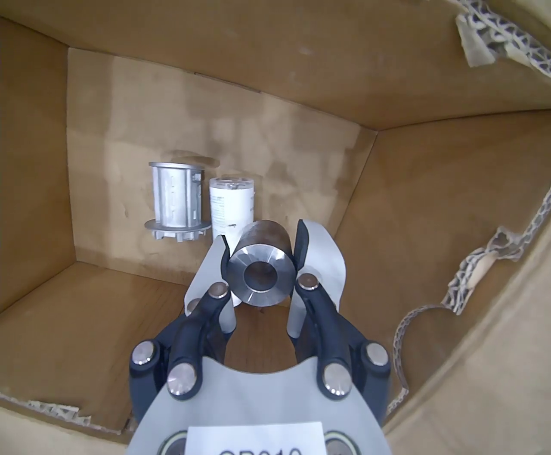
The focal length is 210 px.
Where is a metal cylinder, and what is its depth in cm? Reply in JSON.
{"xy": [177, 184], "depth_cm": 16.5}
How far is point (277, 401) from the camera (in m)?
0.054
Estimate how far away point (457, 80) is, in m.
0.076
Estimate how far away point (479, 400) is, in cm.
8.6
